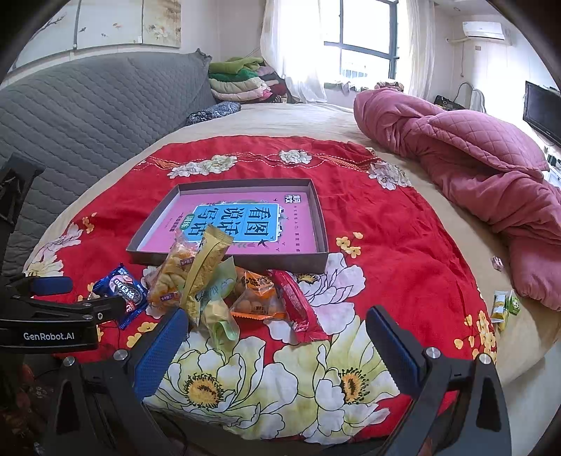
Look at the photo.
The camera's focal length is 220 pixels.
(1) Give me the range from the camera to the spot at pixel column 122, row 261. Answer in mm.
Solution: 282mm
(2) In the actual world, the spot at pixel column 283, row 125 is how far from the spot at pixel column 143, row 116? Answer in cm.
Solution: 72.8cm
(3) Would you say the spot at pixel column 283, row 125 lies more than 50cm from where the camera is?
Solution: yes
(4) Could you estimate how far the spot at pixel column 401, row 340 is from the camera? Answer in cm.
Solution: 7.6cm
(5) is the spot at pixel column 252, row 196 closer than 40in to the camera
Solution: yes
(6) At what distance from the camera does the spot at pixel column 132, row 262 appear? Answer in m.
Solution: 0.285m
